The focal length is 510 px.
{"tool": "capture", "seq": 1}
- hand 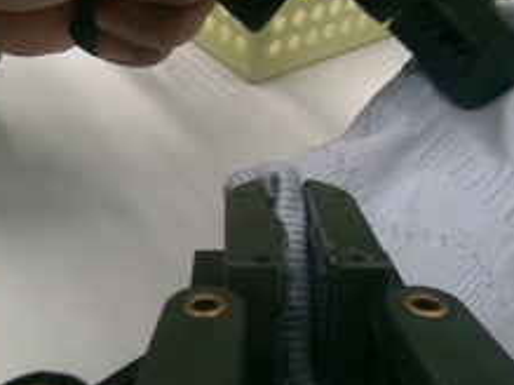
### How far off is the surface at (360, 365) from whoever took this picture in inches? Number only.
3.0

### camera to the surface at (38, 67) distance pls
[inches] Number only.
11.7

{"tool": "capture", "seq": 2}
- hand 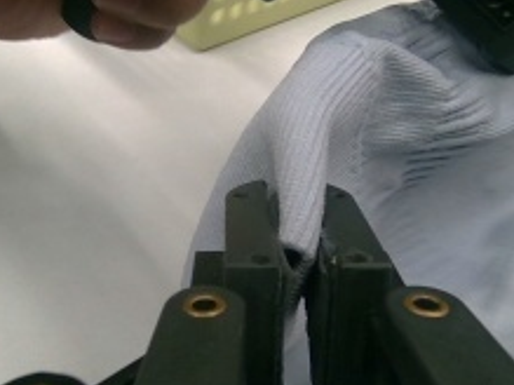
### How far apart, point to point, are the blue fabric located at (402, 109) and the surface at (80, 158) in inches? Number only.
6.2

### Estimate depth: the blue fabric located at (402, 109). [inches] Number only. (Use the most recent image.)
5.3

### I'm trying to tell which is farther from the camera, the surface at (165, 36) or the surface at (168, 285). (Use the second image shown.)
surface at (168, 285)

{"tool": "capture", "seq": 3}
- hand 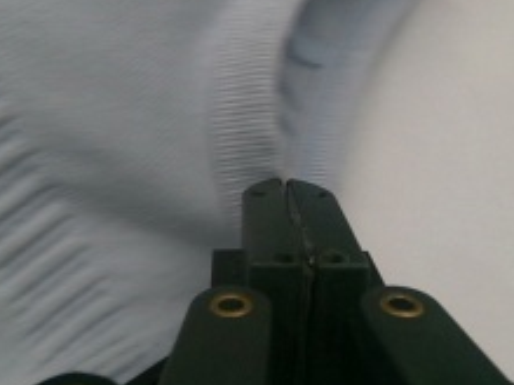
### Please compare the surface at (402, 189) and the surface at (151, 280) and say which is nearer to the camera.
surface at (151, 280)

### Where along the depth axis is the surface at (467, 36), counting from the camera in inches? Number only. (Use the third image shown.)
7.9

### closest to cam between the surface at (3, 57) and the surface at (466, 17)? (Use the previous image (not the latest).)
surface at (466, 17)

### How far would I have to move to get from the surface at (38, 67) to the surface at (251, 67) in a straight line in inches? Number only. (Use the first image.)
5.0

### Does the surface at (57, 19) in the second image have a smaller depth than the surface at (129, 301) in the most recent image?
no

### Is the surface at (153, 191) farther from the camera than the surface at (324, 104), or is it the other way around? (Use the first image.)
surface at (324, 104)

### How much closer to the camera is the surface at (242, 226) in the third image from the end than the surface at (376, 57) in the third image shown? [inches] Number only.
3.7

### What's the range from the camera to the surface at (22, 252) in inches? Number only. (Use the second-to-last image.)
7.7

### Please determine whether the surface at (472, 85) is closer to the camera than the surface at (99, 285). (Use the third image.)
no

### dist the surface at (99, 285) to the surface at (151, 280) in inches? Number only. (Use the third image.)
0.4

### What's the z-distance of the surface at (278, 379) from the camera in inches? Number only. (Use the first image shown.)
3.1

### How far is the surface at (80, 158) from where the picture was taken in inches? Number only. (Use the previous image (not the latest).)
9.3

